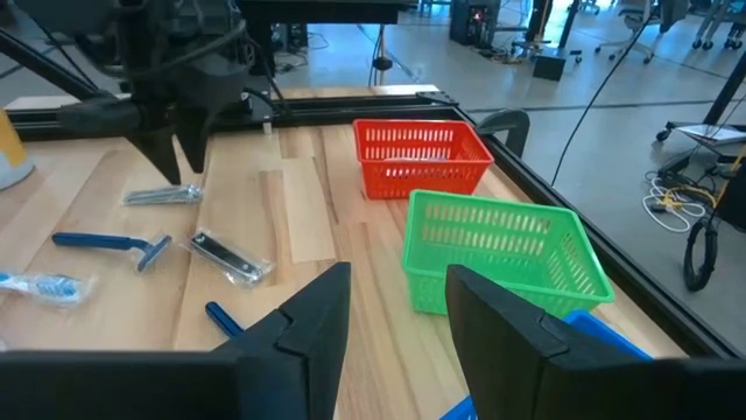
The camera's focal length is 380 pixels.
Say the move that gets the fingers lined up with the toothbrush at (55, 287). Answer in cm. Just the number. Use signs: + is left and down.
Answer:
+25.9, +10.4
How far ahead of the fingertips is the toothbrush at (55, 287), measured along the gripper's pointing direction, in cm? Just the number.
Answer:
16.0
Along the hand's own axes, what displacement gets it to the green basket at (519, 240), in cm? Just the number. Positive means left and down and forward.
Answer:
-13.4, +10.1, +24.2
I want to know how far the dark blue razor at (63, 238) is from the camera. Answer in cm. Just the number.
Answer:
35.2
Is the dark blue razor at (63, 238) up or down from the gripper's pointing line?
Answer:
down
